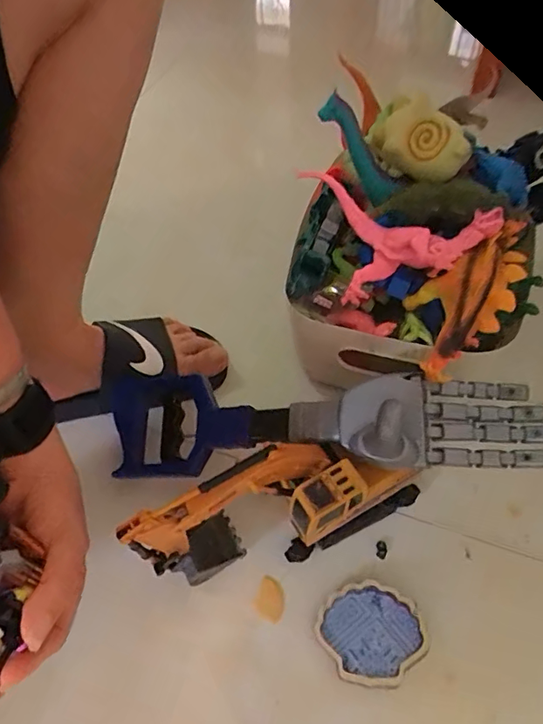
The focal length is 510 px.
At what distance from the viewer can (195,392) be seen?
43.5 centimetres

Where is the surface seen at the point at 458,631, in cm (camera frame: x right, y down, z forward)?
(14.0, 20.2, 38.0)

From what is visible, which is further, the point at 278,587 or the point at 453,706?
the point at 278,587

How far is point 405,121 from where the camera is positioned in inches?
16.28

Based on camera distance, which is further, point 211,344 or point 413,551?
point 211,344

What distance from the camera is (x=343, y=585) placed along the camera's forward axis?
397 mm

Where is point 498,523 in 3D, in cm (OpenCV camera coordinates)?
(19.1, 13.7, 43.0)

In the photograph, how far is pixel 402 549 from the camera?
0.421 metres

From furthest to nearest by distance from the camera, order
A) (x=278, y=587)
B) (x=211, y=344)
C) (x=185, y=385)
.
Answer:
(x=211, y=344) → (x=185, y=385) → (x=278, y=587)

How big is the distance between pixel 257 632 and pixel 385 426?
0.640ft

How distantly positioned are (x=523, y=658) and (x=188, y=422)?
1.001ft

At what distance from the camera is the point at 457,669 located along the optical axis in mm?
362

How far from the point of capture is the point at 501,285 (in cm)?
37.1

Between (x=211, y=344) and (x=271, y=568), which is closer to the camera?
(x=271, y=568)

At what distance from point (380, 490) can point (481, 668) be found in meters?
0.142

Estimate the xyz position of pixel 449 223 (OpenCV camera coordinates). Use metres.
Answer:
(0.140, -0.109, 0.403)

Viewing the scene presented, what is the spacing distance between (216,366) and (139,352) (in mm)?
76

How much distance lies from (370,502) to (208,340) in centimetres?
23.9

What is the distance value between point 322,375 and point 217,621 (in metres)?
0.228

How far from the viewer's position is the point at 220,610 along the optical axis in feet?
1.293

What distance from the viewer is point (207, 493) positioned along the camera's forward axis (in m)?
0.318

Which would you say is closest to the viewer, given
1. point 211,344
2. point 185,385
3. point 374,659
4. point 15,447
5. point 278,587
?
point 15,447

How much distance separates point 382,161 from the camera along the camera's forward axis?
0.446 metres
